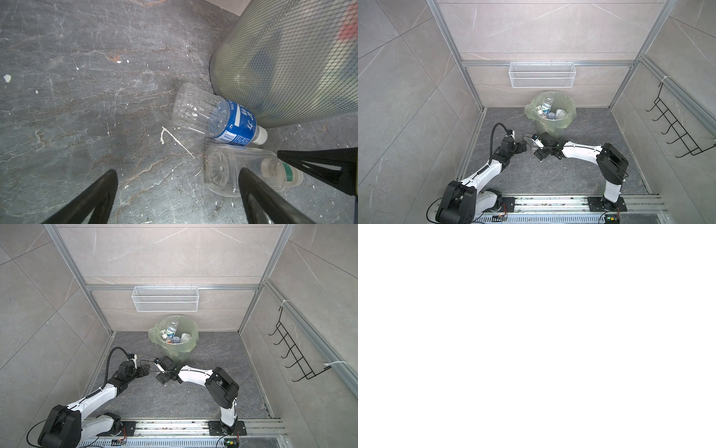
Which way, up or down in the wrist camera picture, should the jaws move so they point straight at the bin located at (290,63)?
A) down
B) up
B)
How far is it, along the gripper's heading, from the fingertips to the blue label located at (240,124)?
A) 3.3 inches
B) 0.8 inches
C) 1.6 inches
A)
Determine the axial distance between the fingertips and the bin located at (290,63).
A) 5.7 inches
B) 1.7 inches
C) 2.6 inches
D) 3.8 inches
D)
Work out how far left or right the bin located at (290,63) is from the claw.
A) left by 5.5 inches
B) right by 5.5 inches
B)
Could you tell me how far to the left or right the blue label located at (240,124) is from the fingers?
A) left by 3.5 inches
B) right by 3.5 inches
B)
